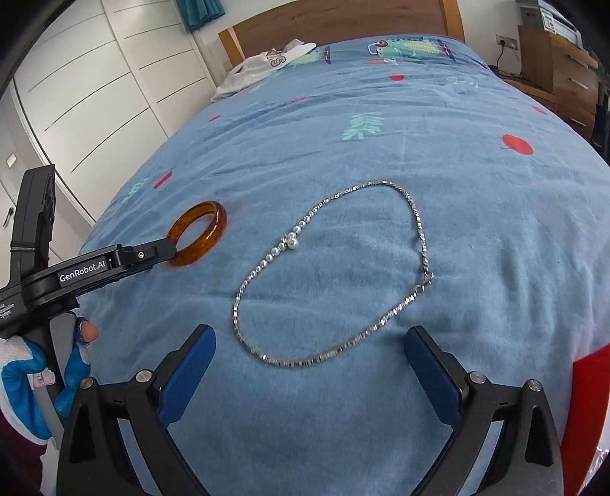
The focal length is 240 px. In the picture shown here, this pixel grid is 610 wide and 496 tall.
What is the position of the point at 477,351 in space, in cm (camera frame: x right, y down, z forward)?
(8.1, 4.4, 8.6)

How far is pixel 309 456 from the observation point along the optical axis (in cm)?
8.0

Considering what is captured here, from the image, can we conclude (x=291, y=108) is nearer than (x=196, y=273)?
No

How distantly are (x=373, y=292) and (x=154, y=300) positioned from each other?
0.600 feet

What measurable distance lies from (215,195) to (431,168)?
21.8 cm

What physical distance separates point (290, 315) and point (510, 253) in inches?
5.70

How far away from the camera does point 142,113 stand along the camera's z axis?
896 millimetres

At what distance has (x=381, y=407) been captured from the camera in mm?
87

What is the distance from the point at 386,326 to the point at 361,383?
0.03 meters

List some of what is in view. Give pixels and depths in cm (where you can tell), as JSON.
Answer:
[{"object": "necklace", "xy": [331, 275]}, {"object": "bed cover", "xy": [476, 228], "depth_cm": 12.9}, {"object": "bangle", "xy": [200, 232]}, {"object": "wooden headboard", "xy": [336, 23]}]

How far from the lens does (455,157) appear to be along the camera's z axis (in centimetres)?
17.8

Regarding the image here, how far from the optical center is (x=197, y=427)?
10.2 cm

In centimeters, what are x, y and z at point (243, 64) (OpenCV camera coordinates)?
(-38.5, -112.8, 96.4)

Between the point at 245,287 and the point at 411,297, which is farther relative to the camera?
the point at 245,287

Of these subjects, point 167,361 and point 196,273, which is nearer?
point 167,361

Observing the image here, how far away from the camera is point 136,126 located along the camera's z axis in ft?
2.91

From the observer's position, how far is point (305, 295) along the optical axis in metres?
0.14

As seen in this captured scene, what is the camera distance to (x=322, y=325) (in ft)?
0.40
